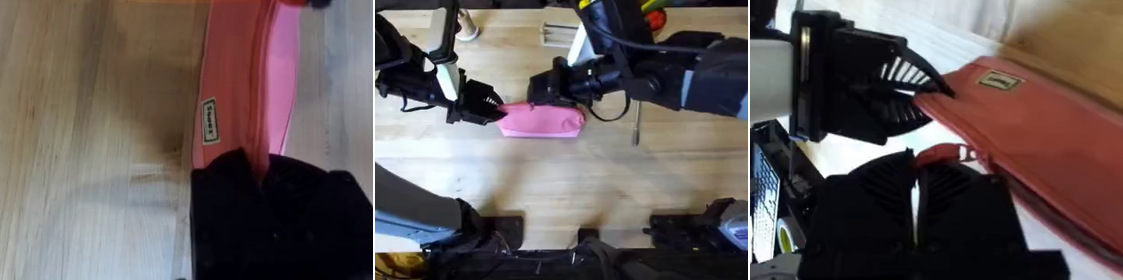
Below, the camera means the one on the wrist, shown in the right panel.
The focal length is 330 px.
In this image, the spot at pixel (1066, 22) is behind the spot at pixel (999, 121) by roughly 4.2 cm.
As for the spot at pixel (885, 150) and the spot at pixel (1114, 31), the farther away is the spot at pixel (885, 150).
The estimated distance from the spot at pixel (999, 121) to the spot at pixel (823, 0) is 45.6 cm.
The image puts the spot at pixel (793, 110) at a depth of 24.6 cm.
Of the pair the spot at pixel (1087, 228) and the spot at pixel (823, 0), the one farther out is the spot at pixel (823, 0).
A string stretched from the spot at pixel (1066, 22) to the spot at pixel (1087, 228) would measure 17.6 cm.
